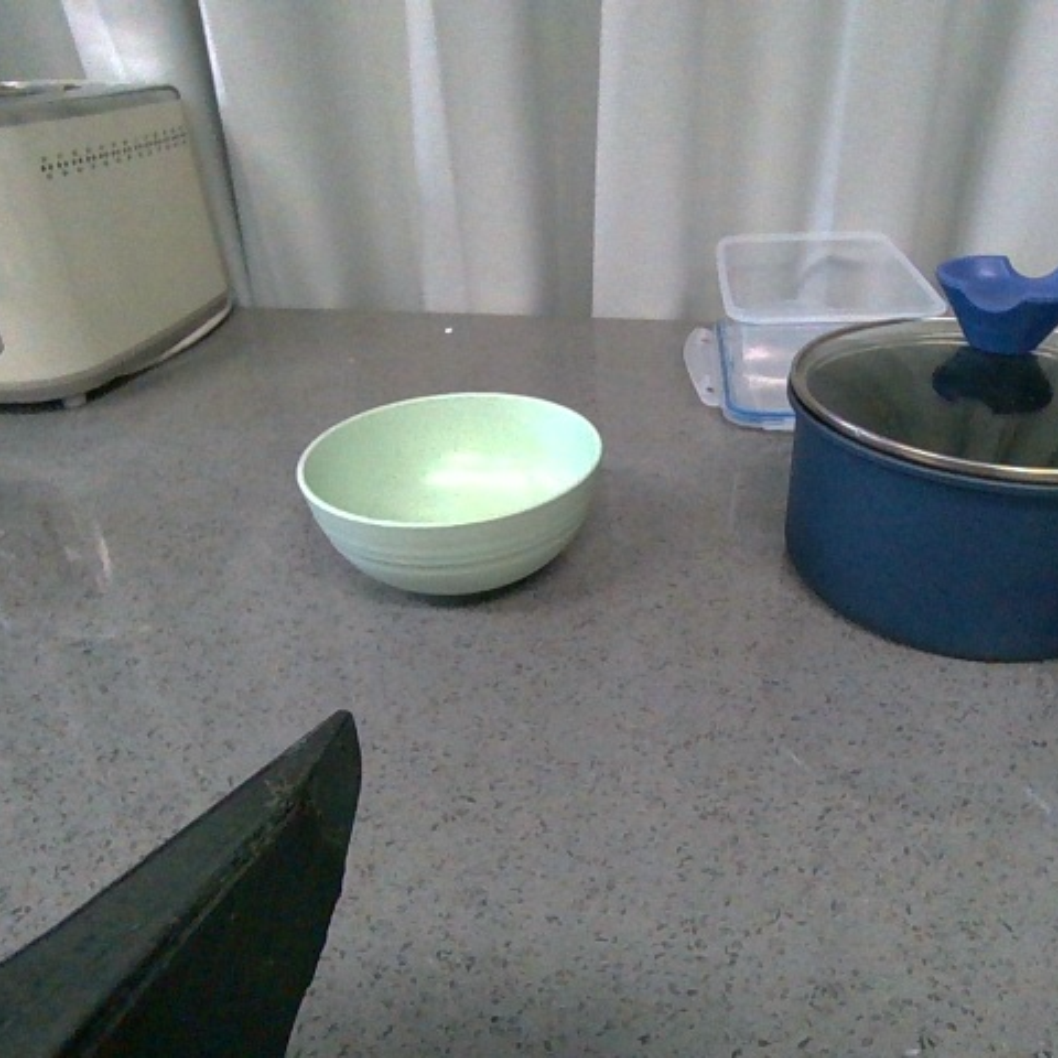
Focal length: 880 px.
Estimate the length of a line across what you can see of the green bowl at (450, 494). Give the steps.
Physical size ~ 12.0 cm
Edges: (303, 493), (589, 493)
Apparent size = 589 - 303 = 286 px
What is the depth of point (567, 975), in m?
0.237
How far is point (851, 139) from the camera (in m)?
0.649
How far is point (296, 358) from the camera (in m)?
0.671
